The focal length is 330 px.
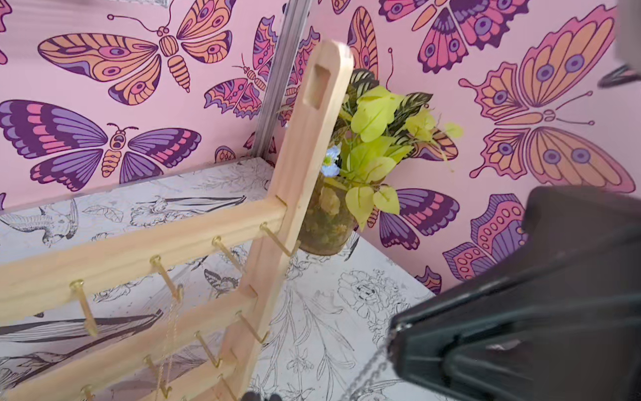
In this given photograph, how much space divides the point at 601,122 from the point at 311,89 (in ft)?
1.644

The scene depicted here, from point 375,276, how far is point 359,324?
12.9cm

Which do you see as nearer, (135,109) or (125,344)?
(125,344)

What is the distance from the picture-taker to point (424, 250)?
0.722 metres

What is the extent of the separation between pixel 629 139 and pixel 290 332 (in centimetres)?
51.7

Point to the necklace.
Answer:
(356,388)

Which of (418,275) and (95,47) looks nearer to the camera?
(95,47)

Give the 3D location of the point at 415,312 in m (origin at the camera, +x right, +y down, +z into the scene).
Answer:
(0.030, 0.035, 0.114)

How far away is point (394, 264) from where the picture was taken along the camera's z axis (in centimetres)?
71.6

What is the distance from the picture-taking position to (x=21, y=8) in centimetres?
39.2

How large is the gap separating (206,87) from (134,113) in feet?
0.529

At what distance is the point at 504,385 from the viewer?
0.367 ft

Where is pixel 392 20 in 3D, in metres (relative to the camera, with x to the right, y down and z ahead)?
(0.124, -0.305, 0.666)

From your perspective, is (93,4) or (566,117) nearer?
(93,4)

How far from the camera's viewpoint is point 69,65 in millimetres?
465

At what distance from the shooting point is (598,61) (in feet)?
1.739

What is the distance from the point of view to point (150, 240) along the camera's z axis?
0.553ft

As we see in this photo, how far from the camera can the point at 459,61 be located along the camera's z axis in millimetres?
621
